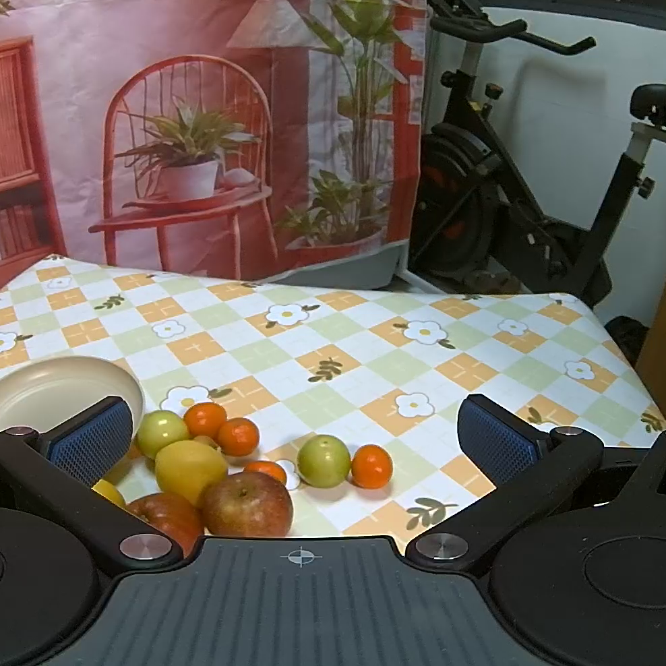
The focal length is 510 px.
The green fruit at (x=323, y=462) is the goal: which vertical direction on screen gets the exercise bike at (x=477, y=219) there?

Down.

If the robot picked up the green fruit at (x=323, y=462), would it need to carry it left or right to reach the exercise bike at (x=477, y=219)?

Right.

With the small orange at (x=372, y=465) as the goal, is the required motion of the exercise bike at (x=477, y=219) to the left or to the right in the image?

Left.

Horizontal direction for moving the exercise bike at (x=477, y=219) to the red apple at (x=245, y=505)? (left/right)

Left.

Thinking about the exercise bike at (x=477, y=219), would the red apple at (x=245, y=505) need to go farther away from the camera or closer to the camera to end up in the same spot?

Farther.

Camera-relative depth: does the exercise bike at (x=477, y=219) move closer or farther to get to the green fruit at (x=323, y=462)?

Closer.

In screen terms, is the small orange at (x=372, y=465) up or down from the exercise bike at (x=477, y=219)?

Down.

